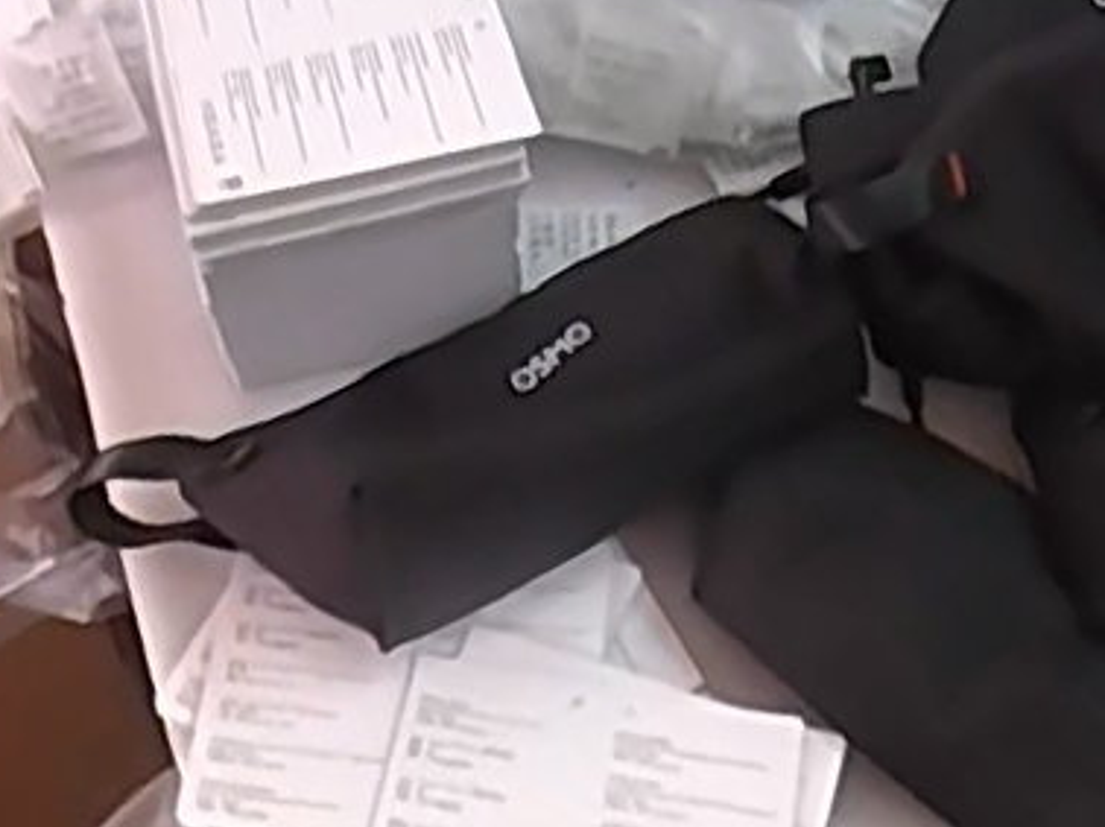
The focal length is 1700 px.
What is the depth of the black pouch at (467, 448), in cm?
45.6
